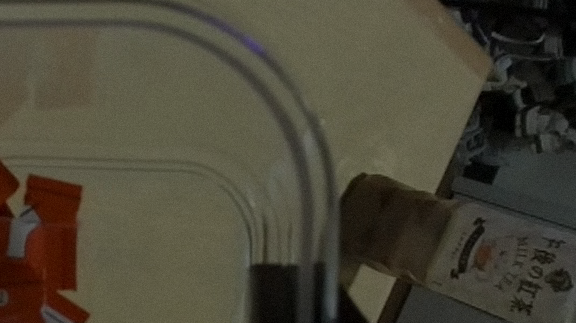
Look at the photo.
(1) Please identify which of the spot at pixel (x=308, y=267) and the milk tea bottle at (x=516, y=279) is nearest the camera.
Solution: spot at pixel (x=308, y=267)
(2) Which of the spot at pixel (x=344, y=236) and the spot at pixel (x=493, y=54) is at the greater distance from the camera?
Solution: spot at pixel (x=493, y=54)
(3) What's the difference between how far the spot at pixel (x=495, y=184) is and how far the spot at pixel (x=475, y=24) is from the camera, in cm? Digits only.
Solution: 65.8
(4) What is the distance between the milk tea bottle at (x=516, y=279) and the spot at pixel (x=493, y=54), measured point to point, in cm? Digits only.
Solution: 128.6
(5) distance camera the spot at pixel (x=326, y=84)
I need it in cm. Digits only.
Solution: 50.4
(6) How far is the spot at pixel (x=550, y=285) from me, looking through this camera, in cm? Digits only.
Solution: 46.0
